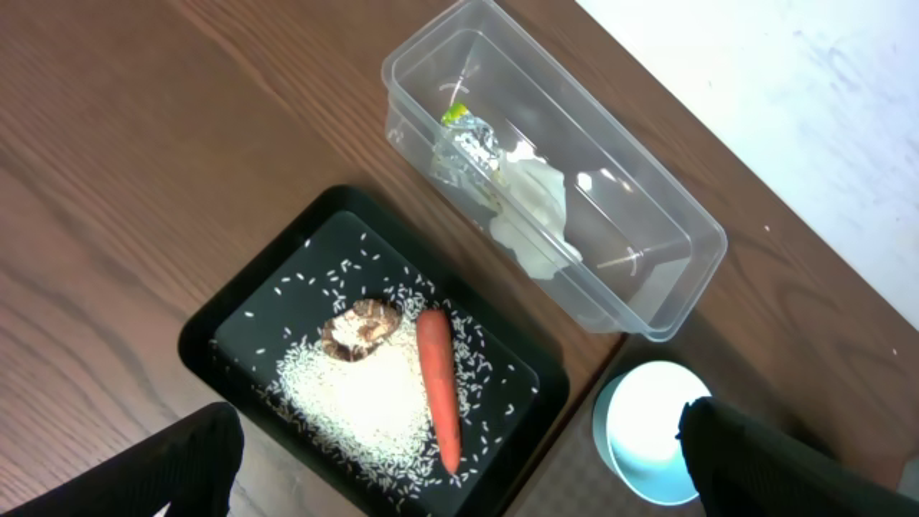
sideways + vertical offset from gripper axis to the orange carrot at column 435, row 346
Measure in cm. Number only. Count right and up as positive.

[-2.3, -16.4]

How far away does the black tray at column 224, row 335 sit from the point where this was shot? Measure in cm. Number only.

37.0

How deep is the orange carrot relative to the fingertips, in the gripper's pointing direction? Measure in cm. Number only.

24.6

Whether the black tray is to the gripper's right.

No

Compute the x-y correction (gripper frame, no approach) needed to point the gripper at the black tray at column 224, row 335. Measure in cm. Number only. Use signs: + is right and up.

[-19.0, -14.5]

